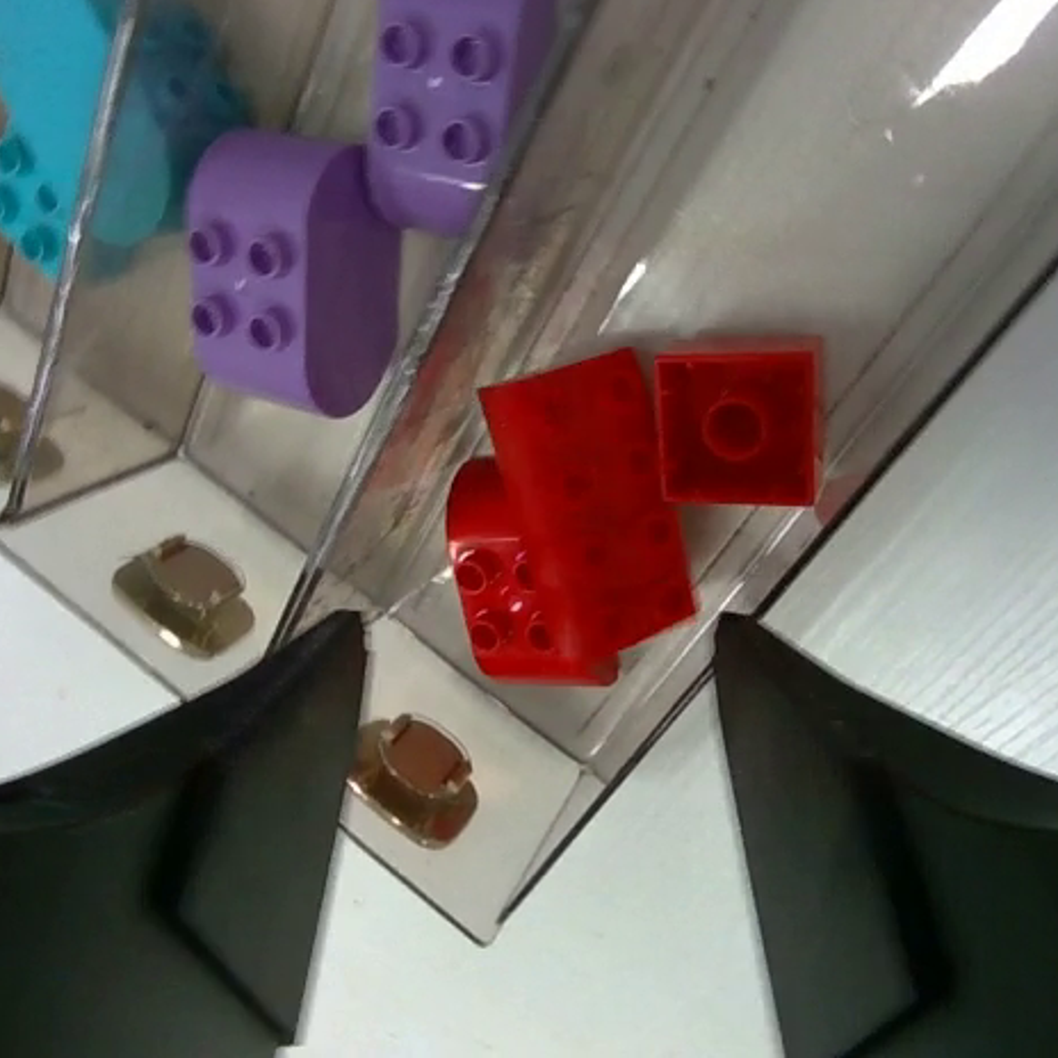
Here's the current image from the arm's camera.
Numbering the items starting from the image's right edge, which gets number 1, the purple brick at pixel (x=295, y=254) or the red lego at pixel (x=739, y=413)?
the red lego
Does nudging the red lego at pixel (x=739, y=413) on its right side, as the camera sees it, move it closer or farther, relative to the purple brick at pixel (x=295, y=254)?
closer
